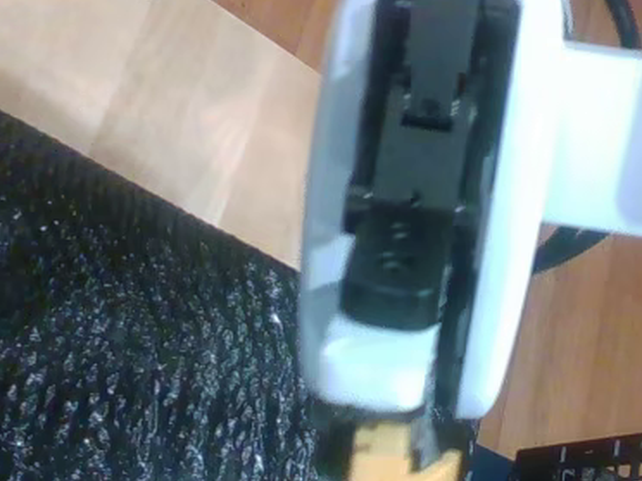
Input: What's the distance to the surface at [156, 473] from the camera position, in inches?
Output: 19.5 inches.
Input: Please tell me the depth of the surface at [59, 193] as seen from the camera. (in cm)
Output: 49.7 centimeters.
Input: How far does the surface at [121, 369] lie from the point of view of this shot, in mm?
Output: 496 millimeters.
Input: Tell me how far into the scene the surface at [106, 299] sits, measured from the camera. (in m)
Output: 0.499 meters.
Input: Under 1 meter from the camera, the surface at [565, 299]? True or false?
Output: False.
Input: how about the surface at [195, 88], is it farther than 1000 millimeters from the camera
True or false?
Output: False.
